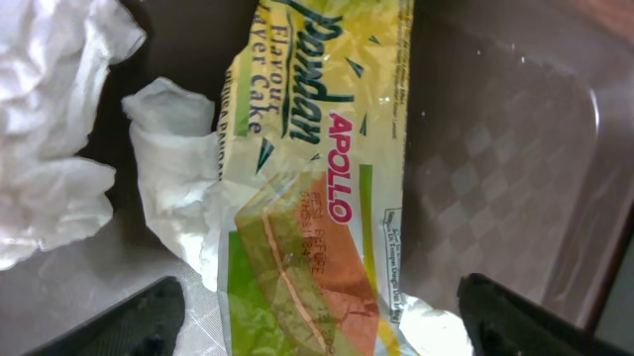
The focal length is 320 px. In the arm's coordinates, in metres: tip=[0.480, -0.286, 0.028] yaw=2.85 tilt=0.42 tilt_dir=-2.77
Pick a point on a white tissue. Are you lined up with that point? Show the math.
White tissue: pixel (66, 38)
Going straight down, the gripper lands at: (316, 292)
Error right in the image ≈ -0.056 m
Error up in the image ≈ 0.068 m
Image right, in the arm's axes = (cos(yaw), sin(yaw)) = (cos(2.85), sin(2.85)) = (-0.958, 0.287)
Image up, in the arm's axes = (-sin(yaw), cos(yaw)) = (-0.287, -0.958)
Move = error right × image right + error up × image up = -0.056 × (-0.958, 0.287) + 0.068 × (-0.287, -0.958) = (0.034, -0.081) m
Target = tip + move = (0.480, -0.286) + (0.034, -0.081) = (0.514, -0.367) m
Distance to move = √(0.034² + (-0.081)²) = 0.088 m
Lined up (within 0.02 m)? 0.088 ≥ 0.02, so no
